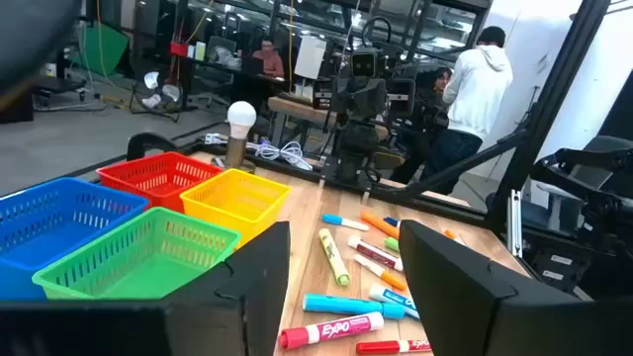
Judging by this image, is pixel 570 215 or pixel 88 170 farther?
pixel 88 170

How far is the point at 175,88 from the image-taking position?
14.167 feet

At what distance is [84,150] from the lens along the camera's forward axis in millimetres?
2729

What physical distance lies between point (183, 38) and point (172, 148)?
427.6cm

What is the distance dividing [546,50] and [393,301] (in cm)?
438.3

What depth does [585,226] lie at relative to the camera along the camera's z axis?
763 millimetres

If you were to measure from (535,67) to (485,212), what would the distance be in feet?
12.66

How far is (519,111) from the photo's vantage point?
3.85 meters

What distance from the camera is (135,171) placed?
492 mm

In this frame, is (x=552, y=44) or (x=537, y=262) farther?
(x=552, y=44)

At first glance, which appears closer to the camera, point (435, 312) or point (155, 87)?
point (435, 312)

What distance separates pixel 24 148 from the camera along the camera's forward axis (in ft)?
8.20

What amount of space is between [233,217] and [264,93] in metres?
4.08

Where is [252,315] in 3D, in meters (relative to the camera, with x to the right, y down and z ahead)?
(-0.013, 0.027, 0.065)

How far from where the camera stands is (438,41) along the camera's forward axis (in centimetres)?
417.0

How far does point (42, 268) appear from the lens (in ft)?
0.82

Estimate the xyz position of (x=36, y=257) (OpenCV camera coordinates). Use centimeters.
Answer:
(-29.6, 8.0, 33.2)

